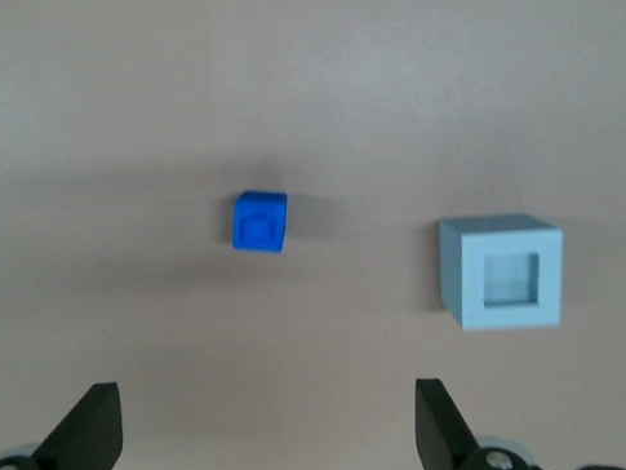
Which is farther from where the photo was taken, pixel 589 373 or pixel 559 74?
pixel 589 373

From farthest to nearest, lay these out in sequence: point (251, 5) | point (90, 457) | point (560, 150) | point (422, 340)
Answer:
point (422, 340) → point (560, 150) → point (251, 5) → point (90, 457)

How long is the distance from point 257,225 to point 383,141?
0.161 meters

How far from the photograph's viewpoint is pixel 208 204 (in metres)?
0.521

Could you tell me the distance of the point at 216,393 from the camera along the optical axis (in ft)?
1.873

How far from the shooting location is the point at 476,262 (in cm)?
45.5

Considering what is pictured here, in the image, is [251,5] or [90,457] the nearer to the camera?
[90,457]

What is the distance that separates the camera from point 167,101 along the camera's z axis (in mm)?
496

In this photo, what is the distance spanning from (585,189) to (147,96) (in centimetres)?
46.2

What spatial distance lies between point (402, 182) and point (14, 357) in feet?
1.550

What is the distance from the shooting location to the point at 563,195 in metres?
0.521

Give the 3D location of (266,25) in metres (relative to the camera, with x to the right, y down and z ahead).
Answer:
(-0.046, -0.208, 0.479)

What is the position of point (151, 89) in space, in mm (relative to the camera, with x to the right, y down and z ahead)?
(-164, -148, 493)

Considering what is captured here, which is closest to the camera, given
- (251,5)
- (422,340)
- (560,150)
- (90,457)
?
(90,457)

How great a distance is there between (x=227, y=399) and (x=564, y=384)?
380mm

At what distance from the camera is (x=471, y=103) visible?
49.9 cm

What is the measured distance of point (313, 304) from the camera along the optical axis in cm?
54.7

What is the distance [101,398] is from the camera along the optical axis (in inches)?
5.51

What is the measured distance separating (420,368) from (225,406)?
22.4 centimetres

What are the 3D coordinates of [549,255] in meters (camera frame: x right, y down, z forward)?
(0.214, 0.018, 0.454)

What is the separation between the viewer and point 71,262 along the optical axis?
0.535 meters

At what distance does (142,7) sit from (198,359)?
1.236ft

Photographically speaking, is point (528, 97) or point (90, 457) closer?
point (90, 457)
